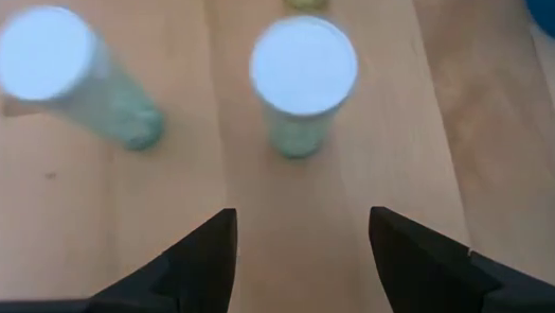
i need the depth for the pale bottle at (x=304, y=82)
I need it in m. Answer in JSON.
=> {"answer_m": 0.084}
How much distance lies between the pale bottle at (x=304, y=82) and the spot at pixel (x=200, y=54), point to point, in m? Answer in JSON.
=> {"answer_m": 0.084}
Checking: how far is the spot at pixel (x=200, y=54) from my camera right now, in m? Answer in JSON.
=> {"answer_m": 0.153}
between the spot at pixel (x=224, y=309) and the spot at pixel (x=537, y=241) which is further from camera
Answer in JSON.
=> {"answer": "spot at pixel (x=537, y=241)"}
